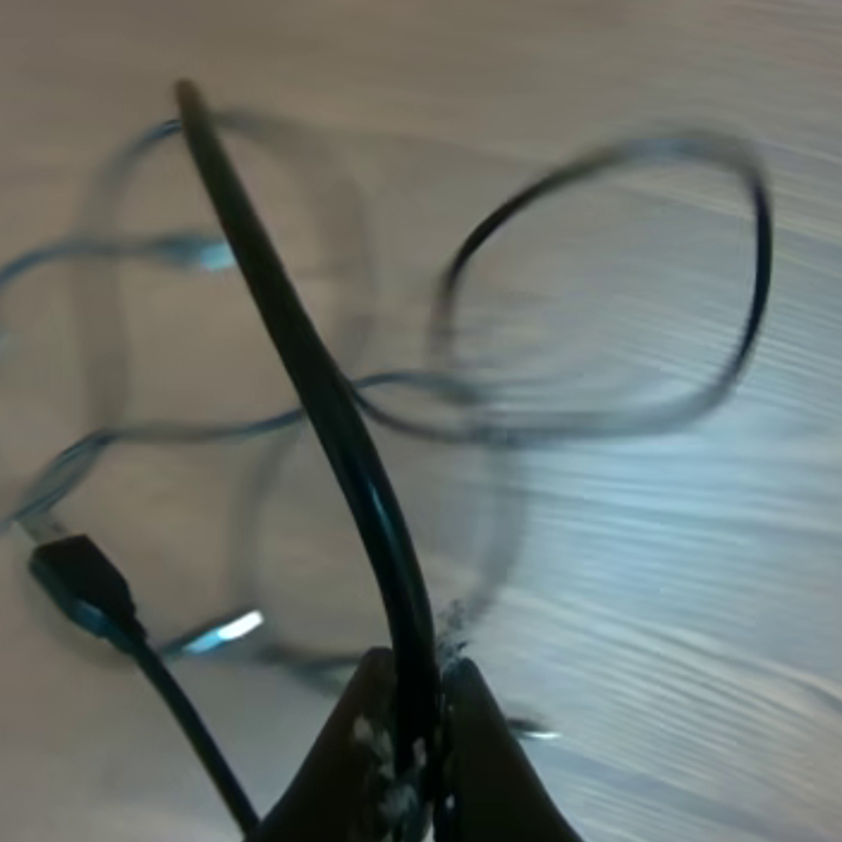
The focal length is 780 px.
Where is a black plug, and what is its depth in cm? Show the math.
Pixel: (77, 572)
Opposite edges: (45, 544), (143, 642)
Size in pixels = sqrt((143 - 45)^2 + (642 - 544)^2) = 139 px
Real size: about 7.2 cm
Depth = focal length * real size / size in pixels = 780 * 7.2 / 139 = 40.4 cm
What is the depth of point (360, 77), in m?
0.42
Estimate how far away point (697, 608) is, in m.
0.38
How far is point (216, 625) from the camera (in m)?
0.39
